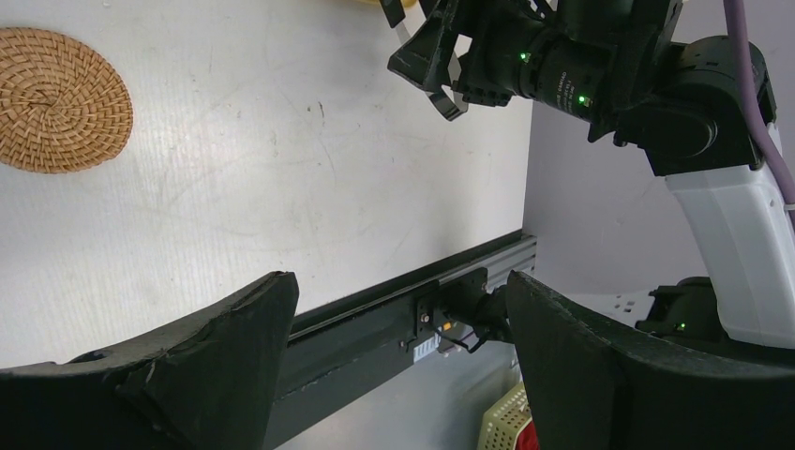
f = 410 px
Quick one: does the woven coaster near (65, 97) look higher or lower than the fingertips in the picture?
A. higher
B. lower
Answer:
A.
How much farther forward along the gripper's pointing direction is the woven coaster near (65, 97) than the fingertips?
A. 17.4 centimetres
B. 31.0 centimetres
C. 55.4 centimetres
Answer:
A.
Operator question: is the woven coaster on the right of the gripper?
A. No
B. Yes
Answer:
A.
